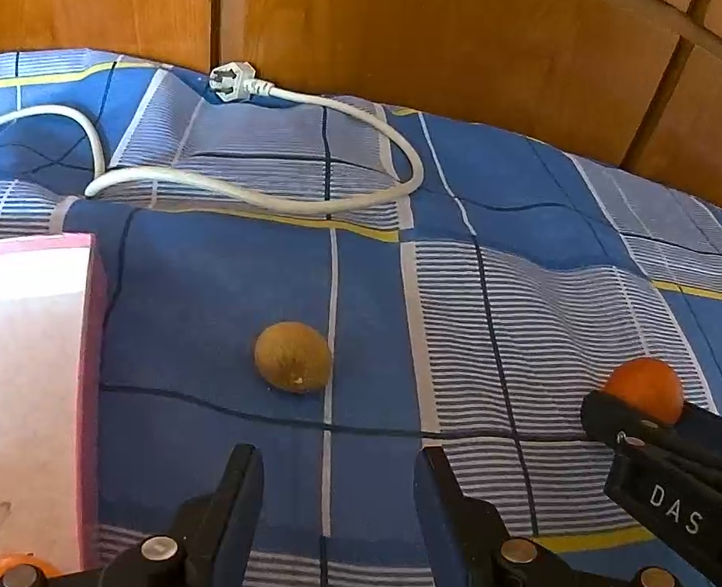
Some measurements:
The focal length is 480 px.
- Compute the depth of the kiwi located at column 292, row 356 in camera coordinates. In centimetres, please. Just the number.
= 16.8
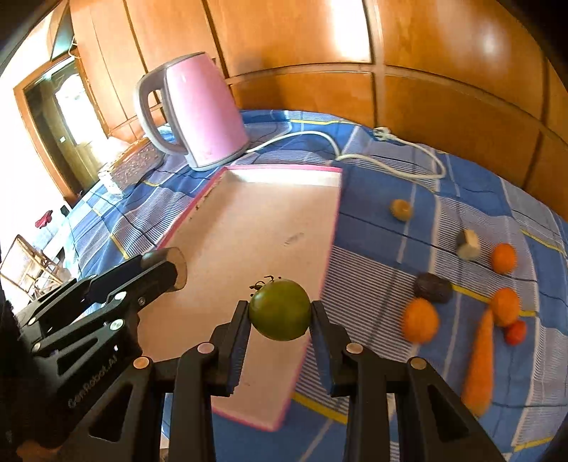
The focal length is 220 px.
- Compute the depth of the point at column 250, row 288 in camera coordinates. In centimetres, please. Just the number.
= 20.9
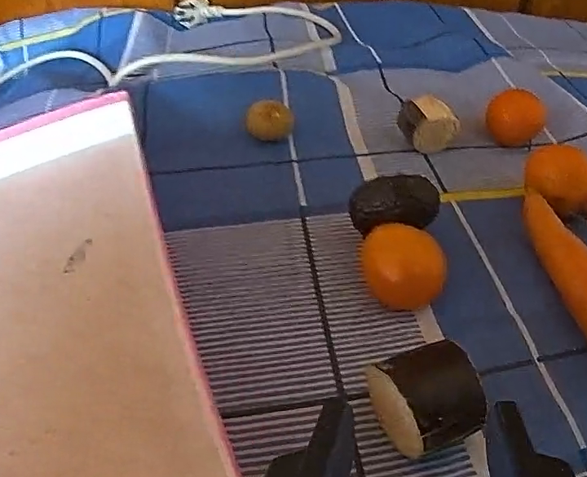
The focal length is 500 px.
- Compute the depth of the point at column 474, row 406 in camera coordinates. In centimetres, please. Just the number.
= 13.9
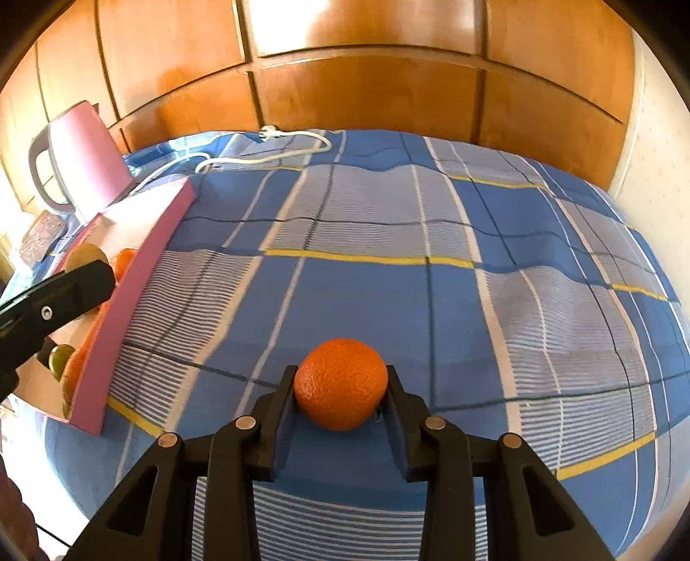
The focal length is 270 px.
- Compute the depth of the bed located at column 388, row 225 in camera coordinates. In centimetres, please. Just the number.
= 21.6
